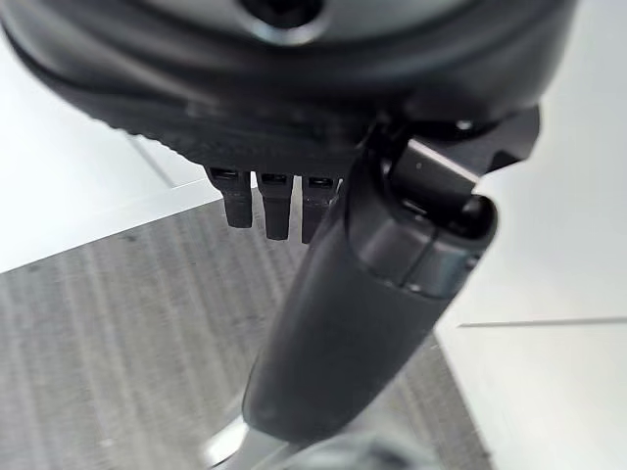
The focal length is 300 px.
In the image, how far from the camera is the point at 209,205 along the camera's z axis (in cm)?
64.7

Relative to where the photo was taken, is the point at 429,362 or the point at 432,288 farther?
the point at 429,362

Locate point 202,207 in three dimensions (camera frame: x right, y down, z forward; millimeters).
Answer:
(-270, -85, 643)

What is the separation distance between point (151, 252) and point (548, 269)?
2.155 ft

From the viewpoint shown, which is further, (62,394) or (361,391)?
(62,394)

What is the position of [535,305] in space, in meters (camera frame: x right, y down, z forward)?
(0.230, 0.066, 0.331)

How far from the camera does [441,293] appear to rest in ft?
0.19

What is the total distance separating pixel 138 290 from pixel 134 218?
0.494ft

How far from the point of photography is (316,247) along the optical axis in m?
0.07

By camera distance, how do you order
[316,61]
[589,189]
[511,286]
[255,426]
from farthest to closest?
1. [511,286]
2. [589,189]
3. [255,426]
4. [316,61]

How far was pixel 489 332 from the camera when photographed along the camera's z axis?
0.45m

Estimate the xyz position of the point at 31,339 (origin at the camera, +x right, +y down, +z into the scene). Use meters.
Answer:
(-0.558, 0.175, 0.558)

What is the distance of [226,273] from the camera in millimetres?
616

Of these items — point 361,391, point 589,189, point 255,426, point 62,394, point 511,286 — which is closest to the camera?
point 361,391

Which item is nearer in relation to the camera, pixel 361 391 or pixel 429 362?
pixel 361 391

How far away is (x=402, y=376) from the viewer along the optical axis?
24.56 inches

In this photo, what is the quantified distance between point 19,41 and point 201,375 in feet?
2.06

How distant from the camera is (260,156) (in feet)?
0.23

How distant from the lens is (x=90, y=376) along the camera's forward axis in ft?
1.80

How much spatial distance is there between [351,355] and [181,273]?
2.027ft

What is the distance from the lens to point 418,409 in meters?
0.61

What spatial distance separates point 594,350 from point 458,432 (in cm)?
43.4

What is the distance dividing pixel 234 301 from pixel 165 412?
0.768 ft
